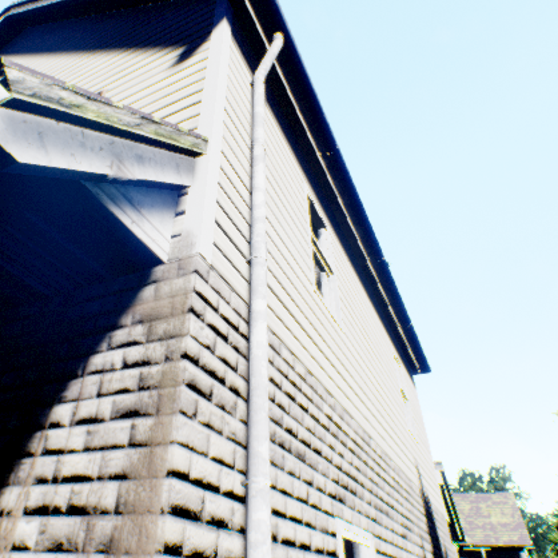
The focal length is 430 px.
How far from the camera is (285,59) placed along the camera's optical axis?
15.1 feet

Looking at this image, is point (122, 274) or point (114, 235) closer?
point (114, 235)

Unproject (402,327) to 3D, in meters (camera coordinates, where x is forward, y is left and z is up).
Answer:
(10.01, -2.67, -1.02)

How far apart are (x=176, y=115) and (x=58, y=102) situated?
1.81 meters

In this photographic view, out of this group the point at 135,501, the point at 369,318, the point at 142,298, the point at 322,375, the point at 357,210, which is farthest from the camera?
the point at 369,318

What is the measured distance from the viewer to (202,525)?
179cm

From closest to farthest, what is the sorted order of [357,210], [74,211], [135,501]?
[135,501]
[74,211]
[357,210]

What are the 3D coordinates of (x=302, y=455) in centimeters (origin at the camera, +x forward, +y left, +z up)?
(303, -14, -115)

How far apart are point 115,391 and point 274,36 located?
3983 millimetres

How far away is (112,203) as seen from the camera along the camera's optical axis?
6.45ft

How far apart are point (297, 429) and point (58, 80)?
8.33ft

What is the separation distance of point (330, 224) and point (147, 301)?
4.44 metres

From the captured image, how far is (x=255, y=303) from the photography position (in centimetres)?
264

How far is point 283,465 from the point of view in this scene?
8.85 feet

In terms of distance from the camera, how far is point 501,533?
40.2 meters

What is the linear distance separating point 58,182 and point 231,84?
87.5 inches

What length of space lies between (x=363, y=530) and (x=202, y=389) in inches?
105

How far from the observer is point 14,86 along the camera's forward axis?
1.28 metres

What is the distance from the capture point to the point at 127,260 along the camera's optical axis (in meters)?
2.29

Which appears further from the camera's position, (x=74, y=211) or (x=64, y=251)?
(x=64, y=251)

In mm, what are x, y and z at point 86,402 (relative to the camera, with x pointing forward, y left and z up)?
(2025, 926, -587)

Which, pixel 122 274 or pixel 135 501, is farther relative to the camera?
pixel 122 274

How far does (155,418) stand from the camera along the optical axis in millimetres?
1836
